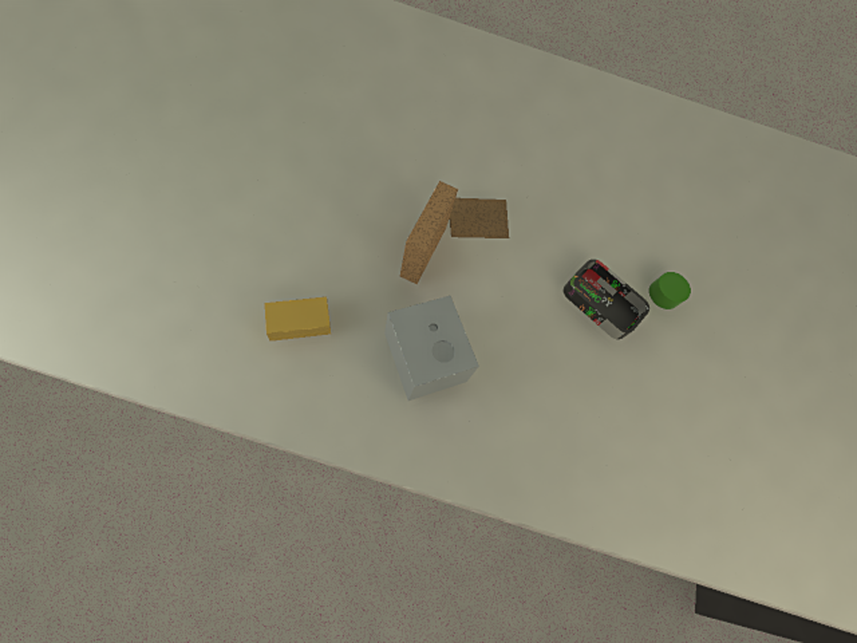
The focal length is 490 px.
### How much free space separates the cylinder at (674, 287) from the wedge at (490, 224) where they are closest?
around 213 mm

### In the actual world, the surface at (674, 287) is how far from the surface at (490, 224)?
around 268 mm

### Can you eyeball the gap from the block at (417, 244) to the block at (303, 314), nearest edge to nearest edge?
around 103 mm

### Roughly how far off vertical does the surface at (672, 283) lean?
around 90°

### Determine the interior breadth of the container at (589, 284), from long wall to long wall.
around 56 mm

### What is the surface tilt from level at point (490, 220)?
around 9°

